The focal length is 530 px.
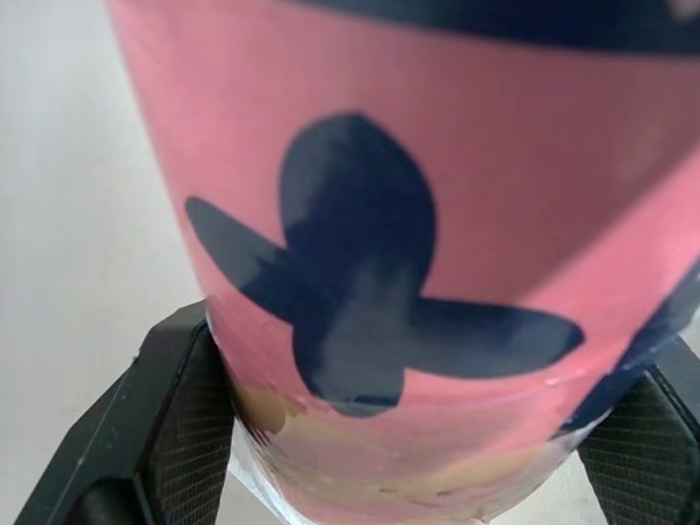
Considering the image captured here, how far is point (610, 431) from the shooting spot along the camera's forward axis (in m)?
0.074

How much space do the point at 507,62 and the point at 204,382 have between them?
55 millimetres

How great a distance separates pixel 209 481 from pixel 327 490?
17 mm

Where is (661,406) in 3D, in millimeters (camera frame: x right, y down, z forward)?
(39, 18, 65)

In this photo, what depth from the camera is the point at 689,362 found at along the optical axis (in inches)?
2.66

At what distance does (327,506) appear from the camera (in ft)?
0.255

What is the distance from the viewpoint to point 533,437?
0.215ft

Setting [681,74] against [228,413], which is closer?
[681,74]

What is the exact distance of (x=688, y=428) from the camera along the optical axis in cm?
6.1

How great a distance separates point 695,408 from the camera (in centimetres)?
6.2

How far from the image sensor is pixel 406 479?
0.066 meters

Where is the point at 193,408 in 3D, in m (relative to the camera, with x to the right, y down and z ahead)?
(-0.020, 0.019, 0.070)

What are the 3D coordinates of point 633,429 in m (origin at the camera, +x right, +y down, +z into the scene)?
(0.038, 0.022, 0.070)

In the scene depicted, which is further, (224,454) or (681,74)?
(224,454)

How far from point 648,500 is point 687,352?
20mm

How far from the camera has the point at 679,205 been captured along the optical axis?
52 mm

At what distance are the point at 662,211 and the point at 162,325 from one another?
0.211 ft

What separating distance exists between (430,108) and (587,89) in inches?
0.51

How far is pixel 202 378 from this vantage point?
0.072m

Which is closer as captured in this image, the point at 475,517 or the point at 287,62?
the point at 287,62

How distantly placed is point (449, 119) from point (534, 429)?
1.58 inches
